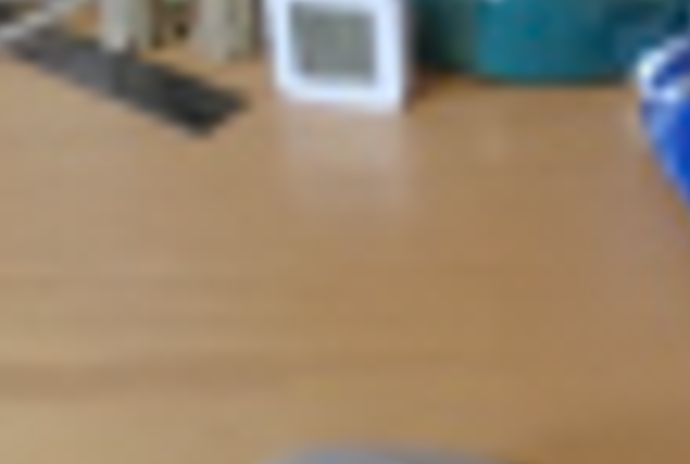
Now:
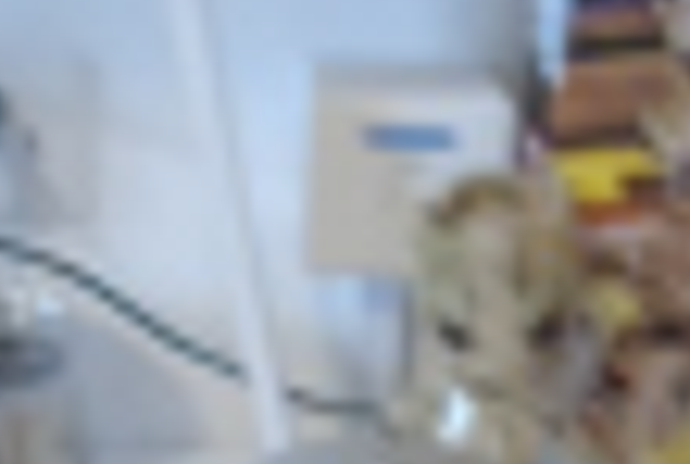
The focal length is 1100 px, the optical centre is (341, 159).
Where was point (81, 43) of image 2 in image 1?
out of view
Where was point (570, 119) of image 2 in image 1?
out of view
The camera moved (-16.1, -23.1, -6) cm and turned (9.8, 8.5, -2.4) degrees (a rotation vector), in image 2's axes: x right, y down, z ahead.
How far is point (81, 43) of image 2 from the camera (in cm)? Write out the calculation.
Same point in image 1: out of view, so can't triangulate
Estimated depth ~ 49.4 cm
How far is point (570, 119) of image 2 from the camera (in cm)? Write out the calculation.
Same point in image 1: out of view, so can't triangulate
Estimated depth ~ 44.9 cm
